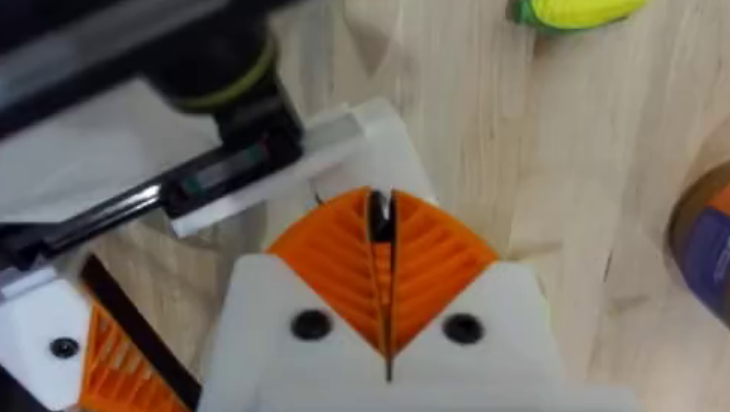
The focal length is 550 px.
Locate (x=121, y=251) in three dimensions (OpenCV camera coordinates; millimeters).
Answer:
(-173, 32, 397)

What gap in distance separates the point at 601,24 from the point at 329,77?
0.180 m

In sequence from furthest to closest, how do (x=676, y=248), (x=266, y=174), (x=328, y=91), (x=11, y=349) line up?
(x=676, y=248)
(x=328, y=91)
(x=11, y=349)
(x=266, y=174)

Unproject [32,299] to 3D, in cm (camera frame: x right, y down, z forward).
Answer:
(-11.8, 3.3, 19.9)

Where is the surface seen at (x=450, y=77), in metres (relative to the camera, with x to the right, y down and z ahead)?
(0.058, -0.088, 0.374)

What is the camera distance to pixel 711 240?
0.401m

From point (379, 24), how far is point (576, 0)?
124 mm

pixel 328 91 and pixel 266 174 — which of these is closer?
pixel 266 174

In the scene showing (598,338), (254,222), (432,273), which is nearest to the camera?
(432,273)

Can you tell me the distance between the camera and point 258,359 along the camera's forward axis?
0.129m

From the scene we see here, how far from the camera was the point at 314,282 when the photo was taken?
16.0 centimetres

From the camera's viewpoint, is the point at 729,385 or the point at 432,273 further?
the point at 729,385

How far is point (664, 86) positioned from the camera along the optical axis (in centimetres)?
39.9

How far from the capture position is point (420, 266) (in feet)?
0.537

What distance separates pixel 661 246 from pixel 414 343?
405 mm

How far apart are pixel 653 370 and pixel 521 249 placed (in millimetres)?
208

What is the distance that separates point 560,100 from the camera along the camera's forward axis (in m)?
0.392

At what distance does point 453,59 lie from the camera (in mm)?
369

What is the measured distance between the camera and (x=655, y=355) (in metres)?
0.517

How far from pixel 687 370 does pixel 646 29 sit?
34.0 cm

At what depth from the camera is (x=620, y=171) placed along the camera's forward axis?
42.5 centimetres

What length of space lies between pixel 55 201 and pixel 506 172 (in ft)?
1.062

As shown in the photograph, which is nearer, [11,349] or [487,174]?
[11,349]
